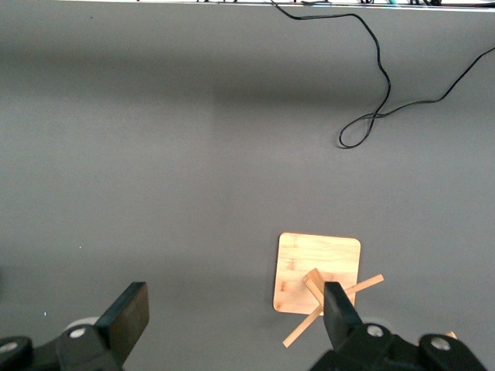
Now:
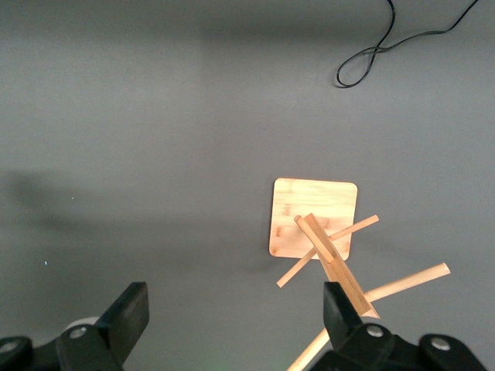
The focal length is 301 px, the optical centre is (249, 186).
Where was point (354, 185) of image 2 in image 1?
[357, 241]
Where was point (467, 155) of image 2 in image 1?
[465, 214]
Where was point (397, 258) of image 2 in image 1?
[402, 316]
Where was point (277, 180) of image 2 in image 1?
[282, 234]
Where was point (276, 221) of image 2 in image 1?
[281, 275]
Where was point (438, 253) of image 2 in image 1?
[443, 311]
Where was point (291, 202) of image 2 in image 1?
[295, 257]
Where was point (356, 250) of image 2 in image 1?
[361, 306]
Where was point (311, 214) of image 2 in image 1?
[315, 269]
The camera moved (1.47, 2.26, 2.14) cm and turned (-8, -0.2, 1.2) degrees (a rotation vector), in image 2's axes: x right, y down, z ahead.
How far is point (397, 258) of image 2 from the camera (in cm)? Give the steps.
Match in image 1: (402, 316)
Lens distortion: small
Without the rotation = (402, 316) rotated by (8, 0.2, -1.2) degrees = (398, 266)
Shift in y = 266 - 258 = 8 px, too small to triangulate
Depth by eye ≈ 60.8 cm
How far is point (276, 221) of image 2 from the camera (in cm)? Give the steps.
Match in image 1: (281, 275)
Lens distortion: small
Without the rotation = (281, 275) rotated by (8, 0.2, -1.2) degrees = (282, 230)
Shift in y = 230 - 221 = 9 px, too small to triangulate
Depth by eye ≈ 59.1 cm
